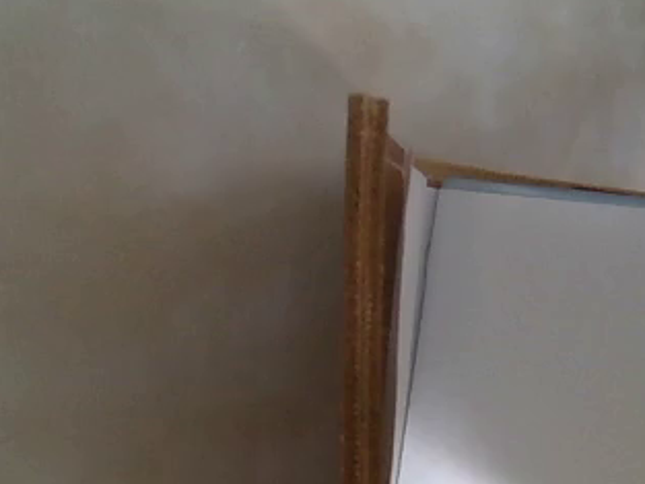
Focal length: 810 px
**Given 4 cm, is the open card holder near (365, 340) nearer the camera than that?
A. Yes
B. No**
B.

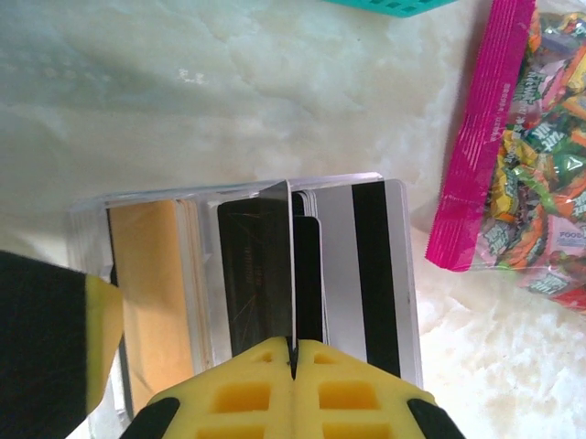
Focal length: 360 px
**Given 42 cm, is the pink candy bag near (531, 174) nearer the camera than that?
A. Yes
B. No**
A.

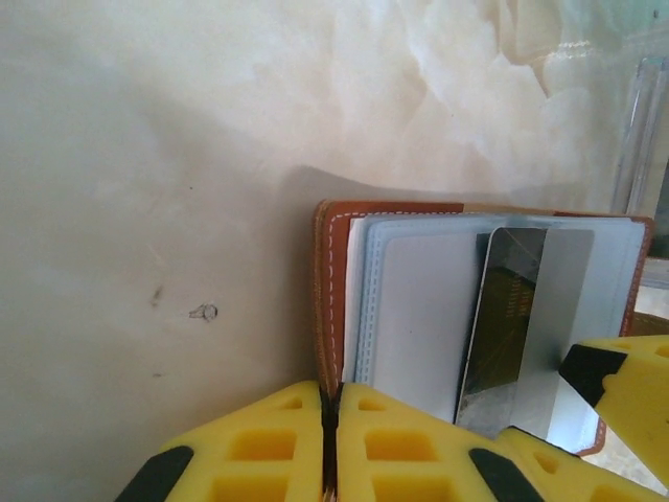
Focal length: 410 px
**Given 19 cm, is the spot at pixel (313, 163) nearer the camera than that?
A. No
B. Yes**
B.

